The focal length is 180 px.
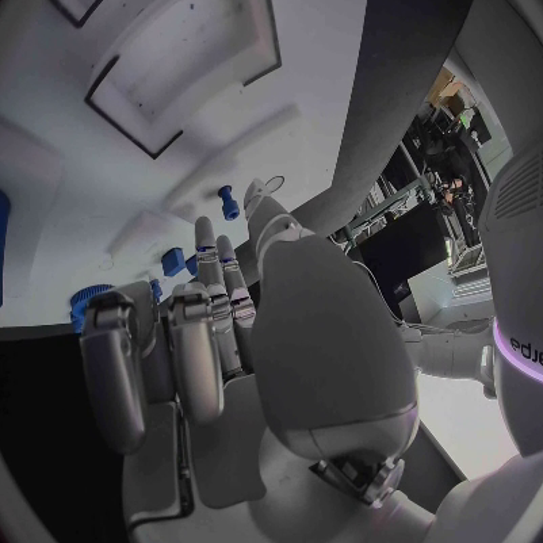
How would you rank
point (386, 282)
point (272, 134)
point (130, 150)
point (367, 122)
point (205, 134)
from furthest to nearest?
point (386, 282) → point (367, 122) → point (272, 134) → point (205, 134) → point (130, 150)

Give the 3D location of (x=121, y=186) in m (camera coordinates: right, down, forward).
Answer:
(-0.093, -0.041, 0.084)

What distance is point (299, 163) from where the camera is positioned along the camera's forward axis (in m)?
0.16

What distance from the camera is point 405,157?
94.3 cm

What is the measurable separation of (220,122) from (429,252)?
1.46 meters

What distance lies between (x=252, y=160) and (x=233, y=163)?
0.02 m

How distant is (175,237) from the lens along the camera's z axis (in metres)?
0.16

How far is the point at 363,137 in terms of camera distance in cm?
18.4

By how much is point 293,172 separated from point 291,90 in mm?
83

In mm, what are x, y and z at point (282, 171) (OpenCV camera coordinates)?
(10, -75, 160)

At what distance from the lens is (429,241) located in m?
0.97

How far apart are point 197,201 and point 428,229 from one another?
1.42 m

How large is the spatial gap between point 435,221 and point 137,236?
1463 mm

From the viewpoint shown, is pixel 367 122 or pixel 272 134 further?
pixel 367 122

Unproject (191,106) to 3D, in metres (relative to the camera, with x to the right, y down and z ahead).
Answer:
(-0.035, -0.056, 0.061)

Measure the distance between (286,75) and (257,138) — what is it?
0.04m

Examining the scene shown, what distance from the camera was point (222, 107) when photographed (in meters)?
0.08

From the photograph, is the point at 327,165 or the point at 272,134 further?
the point at 327,165

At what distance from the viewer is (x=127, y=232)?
118mm

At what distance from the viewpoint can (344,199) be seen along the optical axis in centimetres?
36.7

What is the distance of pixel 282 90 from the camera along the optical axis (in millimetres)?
88

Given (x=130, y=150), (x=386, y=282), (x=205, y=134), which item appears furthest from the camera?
(x=386, y=282)

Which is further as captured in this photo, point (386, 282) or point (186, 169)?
point (386, 282)
